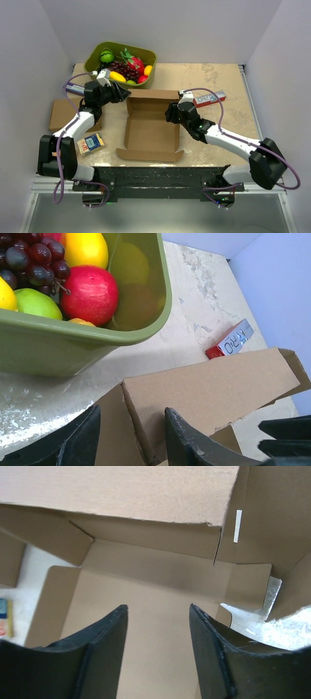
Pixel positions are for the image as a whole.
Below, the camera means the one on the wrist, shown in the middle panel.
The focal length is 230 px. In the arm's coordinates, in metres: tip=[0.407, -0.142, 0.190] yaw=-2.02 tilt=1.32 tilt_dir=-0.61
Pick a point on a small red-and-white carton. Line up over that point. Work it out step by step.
Small red-and-white carton: pixel (231, 341)
Spot straight below the gripper: (131, 411)
Error right in the image: about 0.338 m
Error up in the image: about 0.248 m
Image right, in the arm's axes = (cos(yaw), sin(yaw)) = (cos(-2.02), sin(-2.02)) = (-0.434, -0.901)
Image up, in the arm's axes = (-sin(yaw), cos(yaw)) = (0.901, -0.434)
Move = error right * image right + error up * image up = 0.338 * (-0.434, -0.901) + 0.248 * (0.901, -0.434) = (0.077, -0.412) m
Target = tip + move = (0.407, -0.142) + (0.077, -0.412) = (0.484, -0.554) m
Length of the move = sqrt(0.077^2 + (-0.412)^2) = 0.419 m
Lined up before moving (within 0.02 m)? 0.419 >= 0.02, so no
